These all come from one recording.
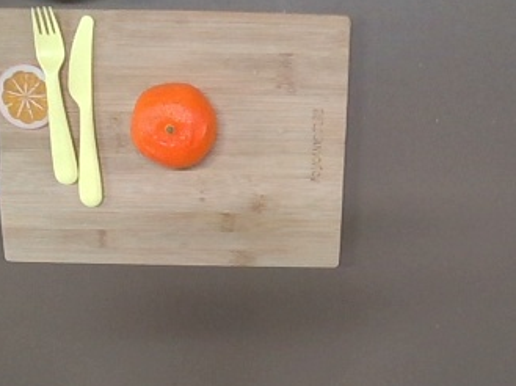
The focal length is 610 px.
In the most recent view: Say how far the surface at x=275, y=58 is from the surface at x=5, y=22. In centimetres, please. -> 24.4 centimetres
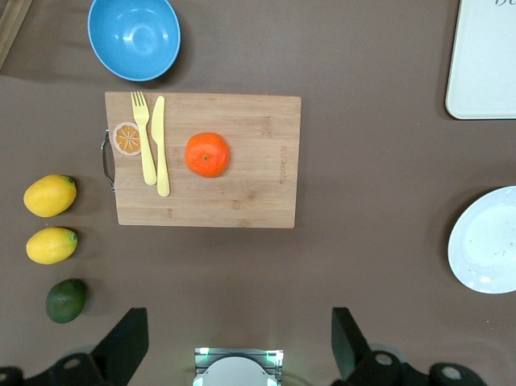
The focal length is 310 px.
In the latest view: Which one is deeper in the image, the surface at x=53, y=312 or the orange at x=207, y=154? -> The surface at x=53, y=312
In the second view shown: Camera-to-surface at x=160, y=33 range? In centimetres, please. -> 49.3 centimetres
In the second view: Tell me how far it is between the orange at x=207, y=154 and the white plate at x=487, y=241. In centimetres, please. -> 57.0 centimetres
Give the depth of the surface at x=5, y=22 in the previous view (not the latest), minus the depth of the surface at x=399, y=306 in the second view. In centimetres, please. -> -10.4 centimetres
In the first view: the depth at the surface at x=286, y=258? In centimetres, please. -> 59.6 centimetres
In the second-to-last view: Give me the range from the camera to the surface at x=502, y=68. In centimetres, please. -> 56.8 centimetres
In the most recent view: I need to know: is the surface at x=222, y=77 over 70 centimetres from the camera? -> No
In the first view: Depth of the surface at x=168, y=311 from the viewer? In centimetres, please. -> 62.1 centimetres
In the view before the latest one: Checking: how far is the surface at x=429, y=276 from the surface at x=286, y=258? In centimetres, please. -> 14.8 centimetres
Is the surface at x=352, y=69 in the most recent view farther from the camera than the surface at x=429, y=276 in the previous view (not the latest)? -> No
